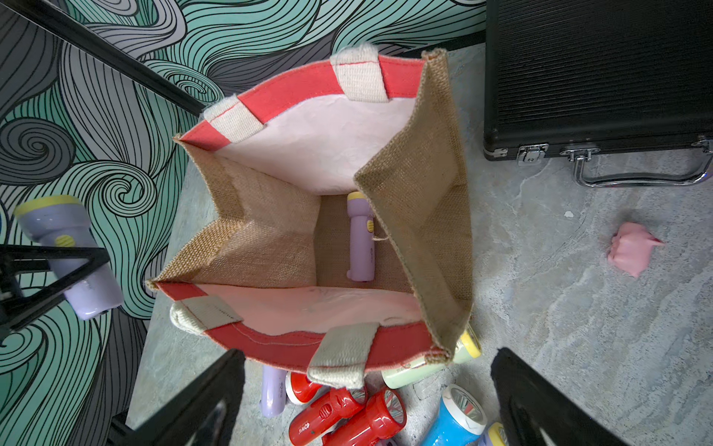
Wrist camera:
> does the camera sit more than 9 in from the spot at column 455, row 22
Yes
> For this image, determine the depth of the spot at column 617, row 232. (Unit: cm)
26.5 cm
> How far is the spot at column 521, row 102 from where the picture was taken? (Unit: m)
0.286 m
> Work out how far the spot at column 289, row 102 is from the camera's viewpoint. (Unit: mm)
221 mm
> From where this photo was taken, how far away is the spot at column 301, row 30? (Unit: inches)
17.9 in
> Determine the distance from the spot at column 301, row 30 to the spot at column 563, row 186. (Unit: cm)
47.8 cm
